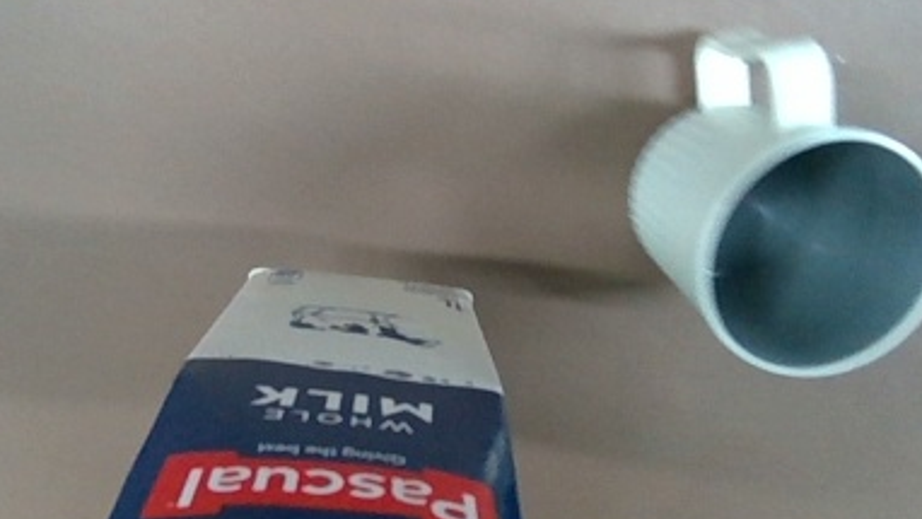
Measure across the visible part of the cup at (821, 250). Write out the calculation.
True span ≈ 11.2 cm
Edges: (695, 109), (901, 339)
Apparent span = √((901 - 695)² + (339 - 109)²) = 309 px
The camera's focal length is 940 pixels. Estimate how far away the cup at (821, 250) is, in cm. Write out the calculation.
Distance from the camera = focal length · true span / apparent span = 940 · 11.2 / 309 = 34.1 cm
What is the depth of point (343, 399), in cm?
17.9
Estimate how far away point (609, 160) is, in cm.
38.1
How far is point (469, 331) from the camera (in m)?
0.221
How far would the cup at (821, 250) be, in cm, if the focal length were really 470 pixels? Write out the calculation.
Distance from the camera = focal length · true span / apparent span = 470 · 11.2 / 309 = 17.0 cm
